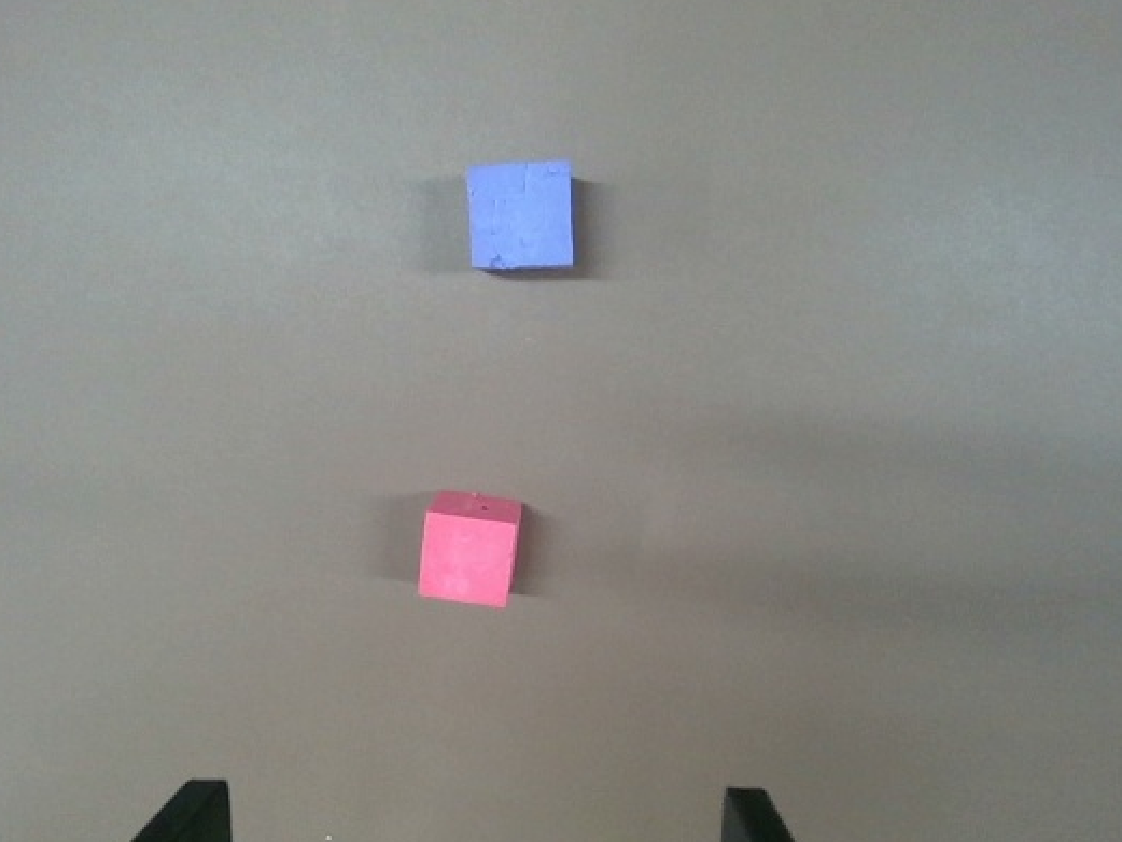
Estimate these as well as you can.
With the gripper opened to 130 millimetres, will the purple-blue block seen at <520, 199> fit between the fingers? Yes.
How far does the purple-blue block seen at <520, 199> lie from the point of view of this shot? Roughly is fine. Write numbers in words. Four hundred ninety-three millimetres.
